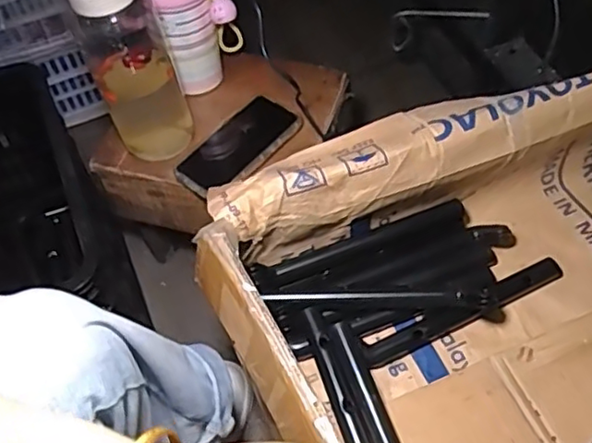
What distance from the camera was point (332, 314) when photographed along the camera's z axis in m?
0.627

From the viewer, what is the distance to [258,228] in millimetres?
585

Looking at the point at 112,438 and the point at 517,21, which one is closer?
the point at 112,438

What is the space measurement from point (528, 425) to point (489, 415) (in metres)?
0.037

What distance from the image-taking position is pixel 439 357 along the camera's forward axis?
2.021 feet

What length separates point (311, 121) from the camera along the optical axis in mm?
791

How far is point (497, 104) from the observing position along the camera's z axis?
0.622 meters

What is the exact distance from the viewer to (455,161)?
60.8 cm

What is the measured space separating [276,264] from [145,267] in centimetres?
40.3

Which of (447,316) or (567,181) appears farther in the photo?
(567,181)

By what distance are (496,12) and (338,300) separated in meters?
0.516

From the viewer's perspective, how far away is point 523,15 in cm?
86.2

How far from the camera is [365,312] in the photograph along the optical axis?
0.624 meters

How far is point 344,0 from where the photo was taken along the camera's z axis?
4.163ft

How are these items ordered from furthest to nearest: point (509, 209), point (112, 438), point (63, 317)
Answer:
point (509, 209) > point (63, 317) > point (112, 438)

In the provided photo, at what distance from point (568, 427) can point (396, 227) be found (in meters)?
0.254

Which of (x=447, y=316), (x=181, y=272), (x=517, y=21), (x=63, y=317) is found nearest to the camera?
(x=63, y=317)

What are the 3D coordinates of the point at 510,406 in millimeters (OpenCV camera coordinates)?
(202, 175, 574)

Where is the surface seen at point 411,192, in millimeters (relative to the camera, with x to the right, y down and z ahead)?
(116, -29, 623)

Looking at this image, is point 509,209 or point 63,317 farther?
point 509,209

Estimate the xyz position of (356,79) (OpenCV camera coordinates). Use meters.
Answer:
(0.115, -0.269, 1.196)

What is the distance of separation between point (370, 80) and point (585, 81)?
0.595 m

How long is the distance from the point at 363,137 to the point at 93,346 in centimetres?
34.3
